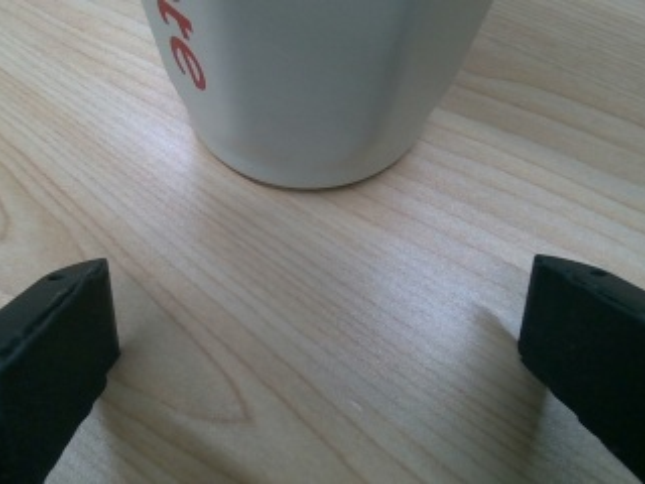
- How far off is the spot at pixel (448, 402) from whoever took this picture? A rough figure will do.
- About 4 inches.
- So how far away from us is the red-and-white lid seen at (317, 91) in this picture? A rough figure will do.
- About 3 inches.
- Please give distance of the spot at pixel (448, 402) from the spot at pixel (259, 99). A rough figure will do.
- About 3 inches.
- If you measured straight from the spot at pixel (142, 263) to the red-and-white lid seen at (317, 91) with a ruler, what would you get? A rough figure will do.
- About 2 inches.
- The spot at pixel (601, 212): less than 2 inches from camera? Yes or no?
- No.
